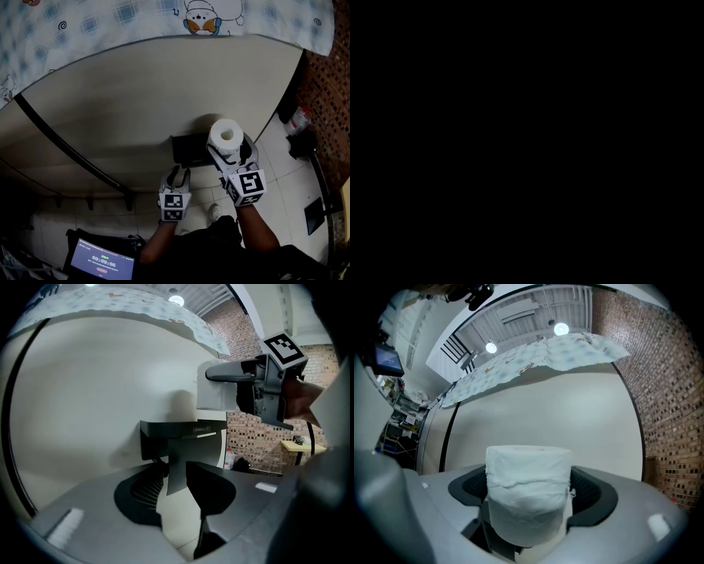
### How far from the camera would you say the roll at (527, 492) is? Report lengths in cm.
5 cm

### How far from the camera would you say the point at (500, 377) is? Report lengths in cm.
33 cm

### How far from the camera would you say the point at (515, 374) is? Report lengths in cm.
29 cm

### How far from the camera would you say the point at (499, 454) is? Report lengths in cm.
6 cm

